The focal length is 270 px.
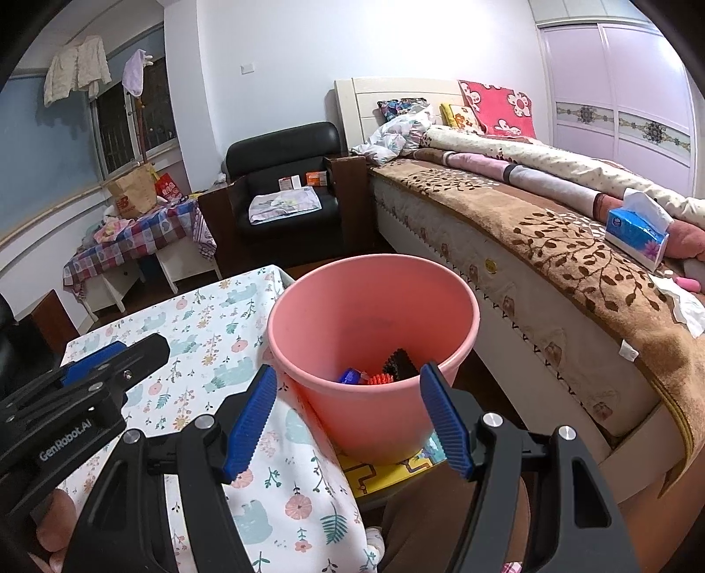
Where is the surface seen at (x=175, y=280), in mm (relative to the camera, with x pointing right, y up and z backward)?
(-1116, 123, -1465)

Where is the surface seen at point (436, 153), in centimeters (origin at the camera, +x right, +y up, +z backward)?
(40.2, 68.0, -109.0)

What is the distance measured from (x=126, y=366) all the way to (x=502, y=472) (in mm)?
151

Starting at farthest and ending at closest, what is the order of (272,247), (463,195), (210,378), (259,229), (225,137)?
1. (225,137)
2. (272,247)
3. (259,229)
4. (463,195)
5. (210,378)

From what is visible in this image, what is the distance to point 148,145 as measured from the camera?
148.2cm

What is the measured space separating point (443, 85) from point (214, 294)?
219.1 centimetres

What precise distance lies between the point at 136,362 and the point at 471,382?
80.5 cm

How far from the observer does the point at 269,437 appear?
0.667 feet

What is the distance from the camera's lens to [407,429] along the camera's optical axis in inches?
10.27

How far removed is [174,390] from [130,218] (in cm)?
180.8

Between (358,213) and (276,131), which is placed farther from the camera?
(276,131)

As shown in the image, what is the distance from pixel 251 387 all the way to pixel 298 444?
0.400 ft

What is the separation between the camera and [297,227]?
51.52 inches

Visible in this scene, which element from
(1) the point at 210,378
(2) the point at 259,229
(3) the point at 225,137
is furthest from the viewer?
(3) the point at 225,137

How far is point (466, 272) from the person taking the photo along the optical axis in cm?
68.1

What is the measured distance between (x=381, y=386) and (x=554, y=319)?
15.39 inches

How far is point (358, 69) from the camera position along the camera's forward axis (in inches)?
57.92

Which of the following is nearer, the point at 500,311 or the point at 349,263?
the point at 349,263

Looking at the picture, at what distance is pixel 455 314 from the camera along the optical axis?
29.9cm

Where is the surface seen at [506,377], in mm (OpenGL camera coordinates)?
(381, -190, -565)

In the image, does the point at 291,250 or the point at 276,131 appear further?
the point at 276,131

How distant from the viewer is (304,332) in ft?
1.113

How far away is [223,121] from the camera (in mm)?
1512
